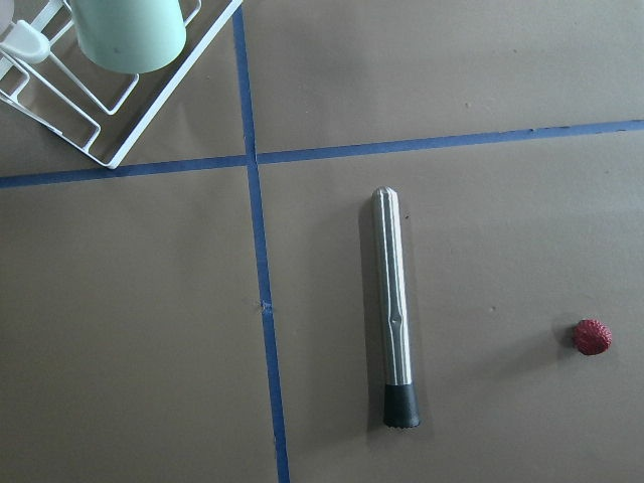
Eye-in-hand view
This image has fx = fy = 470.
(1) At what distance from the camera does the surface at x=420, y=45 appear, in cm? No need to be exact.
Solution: 44
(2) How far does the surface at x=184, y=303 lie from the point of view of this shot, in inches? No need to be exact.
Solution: 16
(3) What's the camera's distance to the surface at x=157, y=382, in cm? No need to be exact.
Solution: 41
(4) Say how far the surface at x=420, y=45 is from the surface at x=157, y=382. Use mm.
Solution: 390
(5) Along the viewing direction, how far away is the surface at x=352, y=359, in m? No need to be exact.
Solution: 0.42
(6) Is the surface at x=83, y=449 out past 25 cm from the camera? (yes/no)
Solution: Yes
